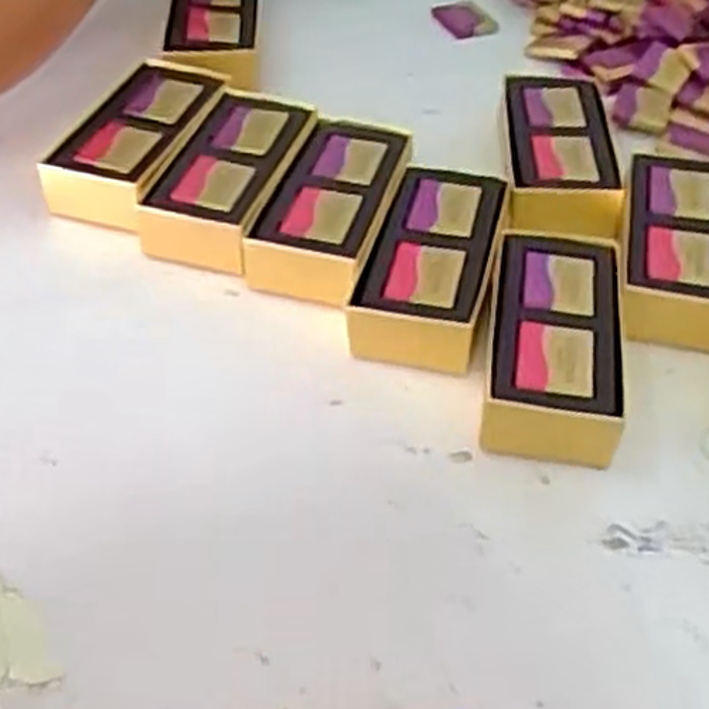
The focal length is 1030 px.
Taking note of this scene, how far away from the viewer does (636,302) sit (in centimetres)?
46.3

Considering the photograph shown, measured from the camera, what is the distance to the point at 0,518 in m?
0.412

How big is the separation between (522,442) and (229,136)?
235mm

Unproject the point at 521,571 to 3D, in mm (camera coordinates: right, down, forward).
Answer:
(64, 82, 393)

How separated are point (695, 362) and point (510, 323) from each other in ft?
0.297

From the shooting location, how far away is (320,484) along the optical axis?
42.4 cm

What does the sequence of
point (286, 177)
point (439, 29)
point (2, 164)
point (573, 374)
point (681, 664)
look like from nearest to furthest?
1. point (681, 664)
2. point (573, 374)
3. point (286, 177)
4. point (2, 164)
5. point (439, 29)

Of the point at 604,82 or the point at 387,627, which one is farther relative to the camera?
the point at 604,82

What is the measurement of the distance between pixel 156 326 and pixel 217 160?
3.79 inches

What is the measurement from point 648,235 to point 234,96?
242 millimetres

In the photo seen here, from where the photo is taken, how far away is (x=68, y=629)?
1.214ft

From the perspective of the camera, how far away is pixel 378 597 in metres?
0.384

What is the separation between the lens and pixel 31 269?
1.692 feet

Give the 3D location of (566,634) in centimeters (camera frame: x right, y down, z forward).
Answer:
(7.7, 10.1, 37.2)

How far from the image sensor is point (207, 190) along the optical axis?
1.672 ft

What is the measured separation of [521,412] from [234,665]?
5.75 inches

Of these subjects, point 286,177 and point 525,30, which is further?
point 525,30

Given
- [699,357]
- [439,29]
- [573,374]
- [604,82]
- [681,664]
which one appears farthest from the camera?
[439,29]

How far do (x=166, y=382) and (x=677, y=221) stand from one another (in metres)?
0.255

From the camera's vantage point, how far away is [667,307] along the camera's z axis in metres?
0.462

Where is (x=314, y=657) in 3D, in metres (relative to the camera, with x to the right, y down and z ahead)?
(-0.014, 0.107, 0.367)

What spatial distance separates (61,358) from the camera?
1.580 feet

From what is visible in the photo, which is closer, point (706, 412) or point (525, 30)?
point (706, 412)
